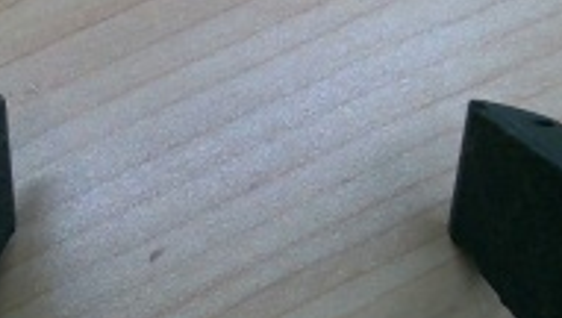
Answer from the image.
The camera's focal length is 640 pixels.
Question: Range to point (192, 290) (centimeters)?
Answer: 13.0 centimeters

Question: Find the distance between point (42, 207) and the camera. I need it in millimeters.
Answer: 127 millimeters

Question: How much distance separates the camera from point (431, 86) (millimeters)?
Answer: 158 millimeters

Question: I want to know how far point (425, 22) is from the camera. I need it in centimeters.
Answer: 16.6 centimeters

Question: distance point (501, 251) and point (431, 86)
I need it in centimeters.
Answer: 6.7 centimeters

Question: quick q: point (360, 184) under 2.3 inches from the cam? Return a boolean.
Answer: False

